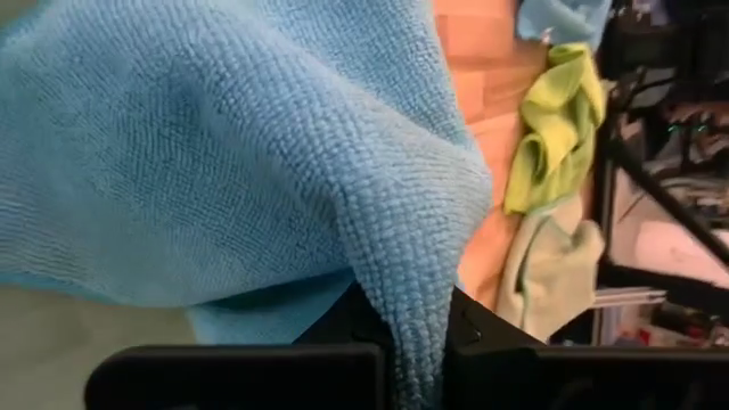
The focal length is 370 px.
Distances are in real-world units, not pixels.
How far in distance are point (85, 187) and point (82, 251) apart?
0.025m

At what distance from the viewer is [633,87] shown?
0.533m

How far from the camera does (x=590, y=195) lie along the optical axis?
0.591 meters

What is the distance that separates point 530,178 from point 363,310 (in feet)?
1.257

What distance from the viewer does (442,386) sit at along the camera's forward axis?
6.5 centimetres

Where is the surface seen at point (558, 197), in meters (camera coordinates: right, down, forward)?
(0.234, -0.013, 0.448)

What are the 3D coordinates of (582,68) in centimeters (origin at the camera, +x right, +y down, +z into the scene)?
(24.7, -16.0, 41.9)

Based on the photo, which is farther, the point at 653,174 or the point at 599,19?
the point at 653,174

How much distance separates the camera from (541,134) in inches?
15.36

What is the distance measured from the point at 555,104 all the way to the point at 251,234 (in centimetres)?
39.7

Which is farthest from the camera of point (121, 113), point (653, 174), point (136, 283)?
point (653, 174)

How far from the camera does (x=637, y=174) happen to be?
1.820 feet

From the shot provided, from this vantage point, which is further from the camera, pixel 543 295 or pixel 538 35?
pixel 543 295

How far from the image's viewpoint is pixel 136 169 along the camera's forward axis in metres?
0.107

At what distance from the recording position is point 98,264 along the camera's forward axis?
12.5 cm

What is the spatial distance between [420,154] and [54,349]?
154 mm

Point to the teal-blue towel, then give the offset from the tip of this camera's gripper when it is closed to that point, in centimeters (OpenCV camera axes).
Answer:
(415, 325), offset (-0.2, 0.2, -4.4)

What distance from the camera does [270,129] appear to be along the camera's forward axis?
8.1cm
